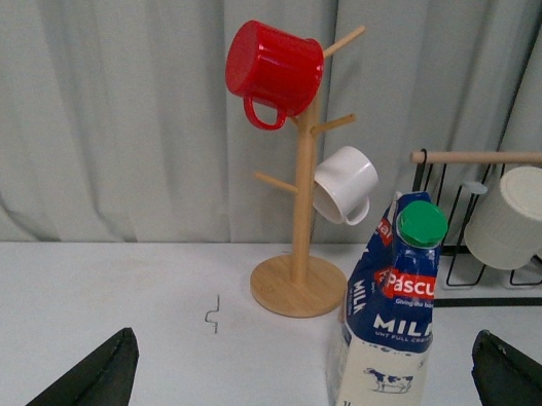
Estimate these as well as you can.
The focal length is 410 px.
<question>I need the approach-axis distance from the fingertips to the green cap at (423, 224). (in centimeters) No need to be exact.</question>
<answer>I'd say 17 centimeters.</answer>
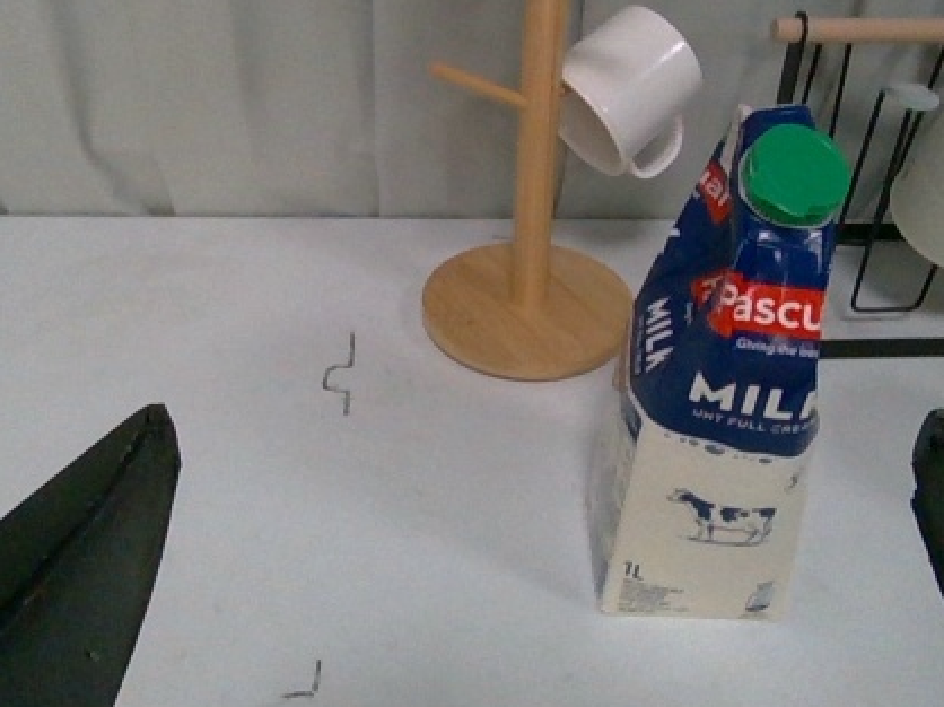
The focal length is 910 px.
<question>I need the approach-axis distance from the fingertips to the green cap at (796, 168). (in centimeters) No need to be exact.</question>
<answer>I'd say 17 centimeters.</answer>
